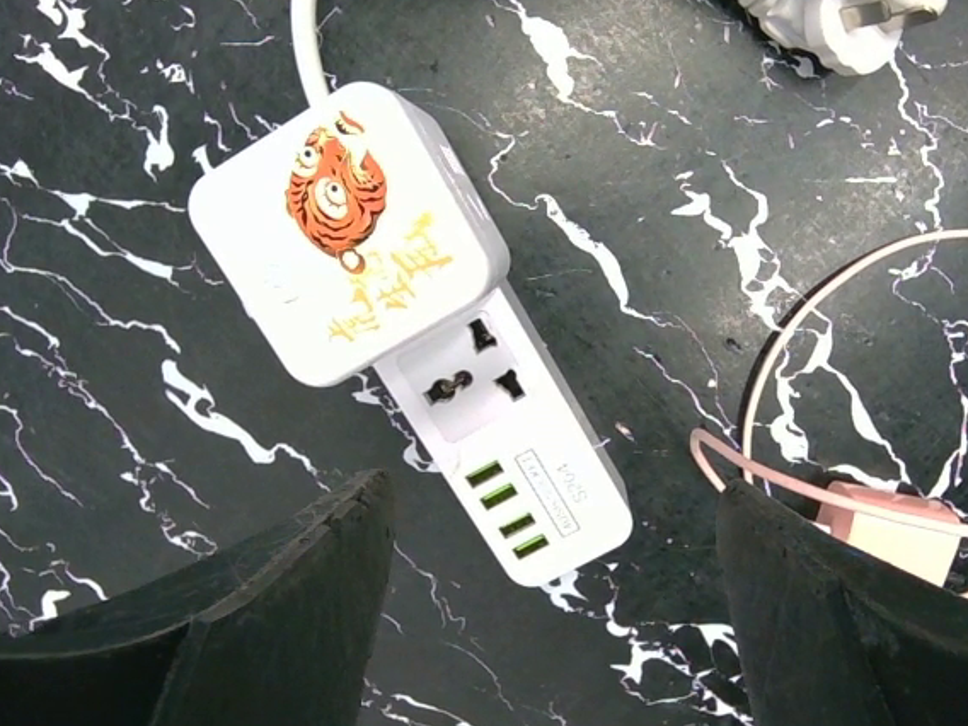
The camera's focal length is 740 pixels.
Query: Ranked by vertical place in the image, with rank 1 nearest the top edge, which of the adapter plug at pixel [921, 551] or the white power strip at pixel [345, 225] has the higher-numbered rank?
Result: The adapter plug
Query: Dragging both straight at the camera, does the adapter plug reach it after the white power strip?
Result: Yes
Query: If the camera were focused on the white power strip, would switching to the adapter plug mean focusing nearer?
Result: No
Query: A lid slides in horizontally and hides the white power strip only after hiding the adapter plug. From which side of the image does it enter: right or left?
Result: Right
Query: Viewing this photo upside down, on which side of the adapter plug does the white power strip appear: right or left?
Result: Right
